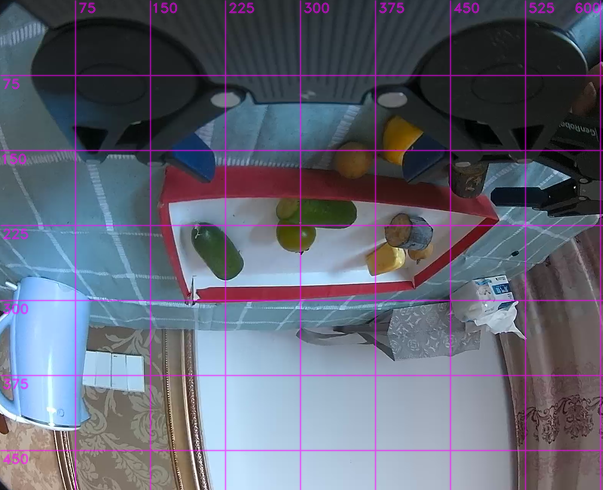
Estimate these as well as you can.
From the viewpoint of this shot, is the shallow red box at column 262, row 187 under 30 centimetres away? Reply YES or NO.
YES
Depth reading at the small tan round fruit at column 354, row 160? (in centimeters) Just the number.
18.4
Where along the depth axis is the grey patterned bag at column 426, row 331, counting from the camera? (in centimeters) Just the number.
59.1
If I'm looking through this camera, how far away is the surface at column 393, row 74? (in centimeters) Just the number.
4.7
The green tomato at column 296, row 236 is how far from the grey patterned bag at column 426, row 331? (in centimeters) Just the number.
49.7
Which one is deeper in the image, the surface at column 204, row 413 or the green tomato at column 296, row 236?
surface at column 204, row 413
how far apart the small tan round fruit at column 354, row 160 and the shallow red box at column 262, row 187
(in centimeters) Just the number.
6.4
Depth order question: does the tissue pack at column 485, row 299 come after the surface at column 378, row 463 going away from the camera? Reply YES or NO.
NO
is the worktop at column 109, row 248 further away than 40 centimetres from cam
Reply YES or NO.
NO
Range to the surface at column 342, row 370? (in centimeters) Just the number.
80.4
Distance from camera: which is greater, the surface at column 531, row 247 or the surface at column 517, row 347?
surface at column 517, row 347
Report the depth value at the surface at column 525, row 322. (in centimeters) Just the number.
89.7
